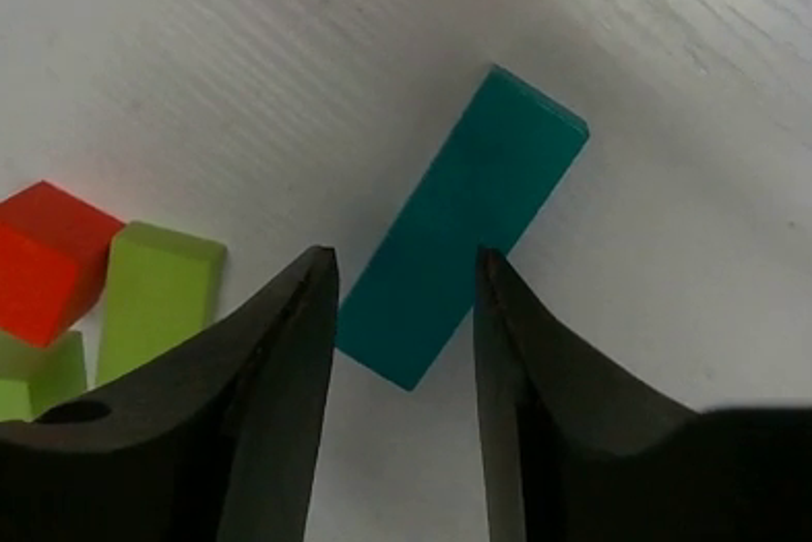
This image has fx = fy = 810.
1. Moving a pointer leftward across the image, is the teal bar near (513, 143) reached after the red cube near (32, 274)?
no
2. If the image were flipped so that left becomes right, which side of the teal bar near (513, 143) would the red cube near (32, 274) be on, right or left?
right
